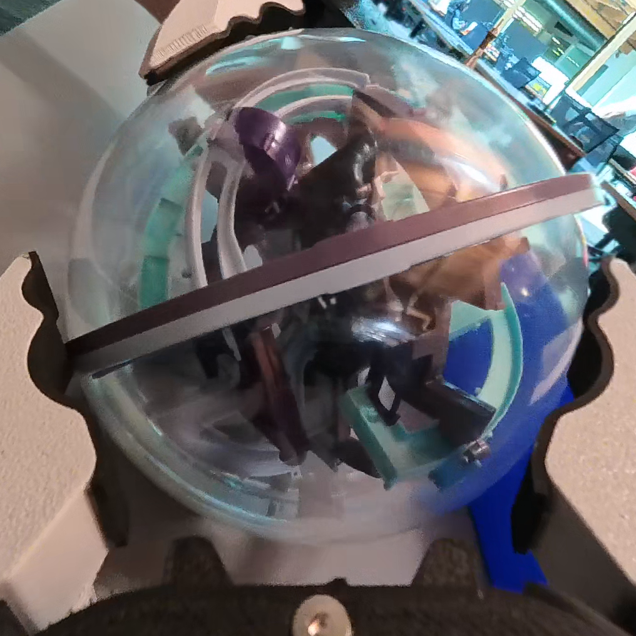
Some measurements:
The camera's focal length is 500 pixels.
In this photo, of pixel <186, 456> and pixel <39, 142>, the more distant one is pixel <39, 142>.
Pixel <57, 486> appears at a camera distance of 6.9cm.
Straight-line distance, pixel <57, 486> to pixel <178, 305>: 3.8cm.
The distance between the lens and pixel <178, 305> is 9.6cm.
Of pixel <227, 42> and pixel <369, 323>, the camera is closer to pixel <369, 323>.
